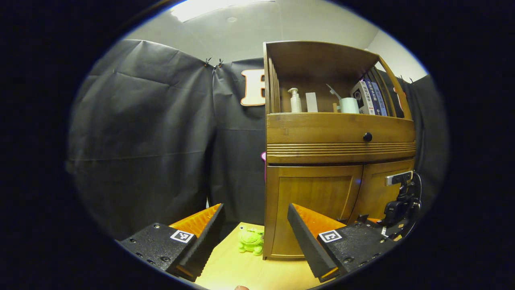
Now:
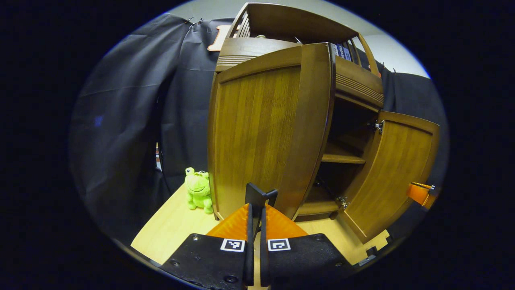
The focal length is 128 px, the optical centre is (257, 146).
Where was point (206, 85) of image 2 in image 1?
[249, 146]
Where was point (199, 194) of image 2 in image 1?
[251, 244]
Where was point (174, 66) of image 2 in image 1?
[214, 127]
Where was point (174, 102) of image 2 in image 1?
[220, 164]
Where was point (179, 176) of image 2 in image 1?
[228, 226]
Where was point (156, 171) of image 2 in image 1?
hidden
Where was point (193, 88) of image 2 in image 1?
[237, 148]
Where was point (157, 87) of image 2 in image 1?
[202, 153]
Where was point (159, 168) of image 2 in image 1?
hidden
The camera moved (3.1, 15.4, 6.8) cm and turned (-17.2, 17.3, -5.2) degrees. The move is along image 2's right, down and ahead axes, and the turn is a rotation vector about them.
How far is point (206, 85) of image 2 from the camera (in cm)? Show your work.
Same point in image 1: (249, 146)
Lens distortion: too large to triangulate
Depth ≈ 61.8 cm
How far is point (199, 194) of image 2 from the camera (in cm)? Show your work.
Same point in image 1: (251, 244)
Lens distortion: too large to triangulate
Depth ≈ 46.4 cm
